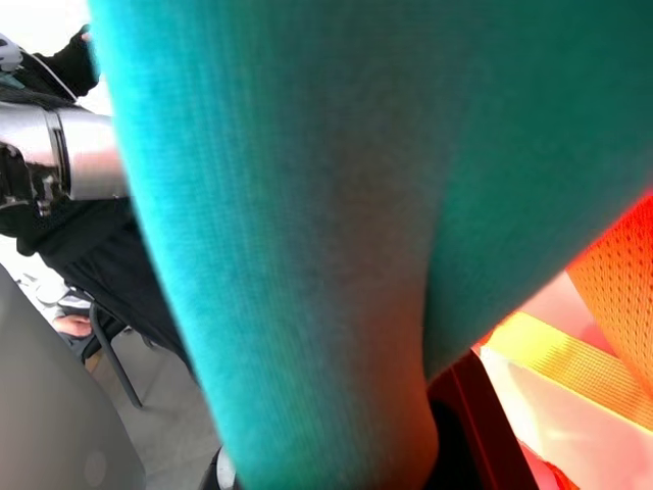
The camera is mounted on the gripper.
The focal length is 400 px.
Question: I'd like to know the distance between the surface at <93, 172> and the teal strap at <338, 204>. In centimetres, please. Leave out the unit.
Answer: 31.3

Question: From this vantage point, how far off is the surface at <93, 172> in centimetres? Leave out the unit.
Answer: 30.4

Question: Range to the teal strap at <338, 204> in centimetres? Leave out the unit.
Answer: 4.9

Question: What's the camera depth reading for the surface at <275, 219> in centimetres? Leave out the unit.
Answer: 4.9

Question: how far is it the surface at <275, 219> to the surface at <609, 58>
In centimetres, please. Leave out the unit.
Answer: 4.6

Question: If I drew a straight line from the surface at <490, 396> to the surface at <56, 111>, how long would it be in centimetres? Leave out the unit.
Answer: 33.2

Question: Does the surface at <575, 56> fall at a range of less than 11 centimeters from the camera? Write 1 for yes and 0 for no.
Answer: 1

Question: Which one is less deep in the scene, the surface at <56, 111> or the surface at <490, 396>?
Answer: surface at <490, 396>

